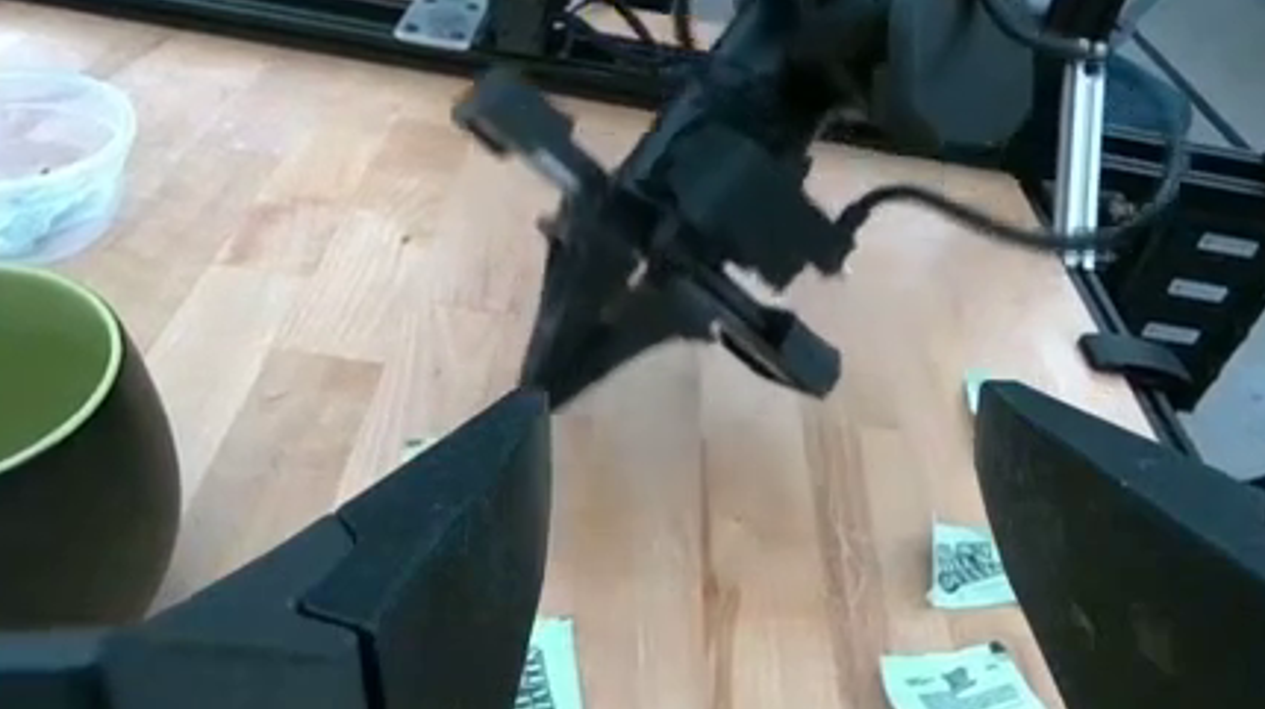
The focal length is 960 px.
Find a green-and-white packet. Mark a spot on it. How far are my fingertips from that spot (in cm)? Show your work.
Where the fingertips would meet: at (758, 414), depth ≈ 11.0 cm
Green-and-white packet: at (966, 563), depth ≈ 37.5 cm
Ahead = object depth − fingertip depth = 37.5 − 11.0 = 26.5 cm
Right of the fingertips ≈ 10.7 cm
Down from the fingertips ≈ 10.5 cm
Straight-line distance = √(ahead² + right² + down²) = √(26.5² + 10.7² + 10.5²) = 30.4 cm
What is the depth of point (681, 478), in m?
0.388
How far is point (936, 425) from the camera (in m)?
0.444
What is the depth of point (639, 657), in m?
0.320
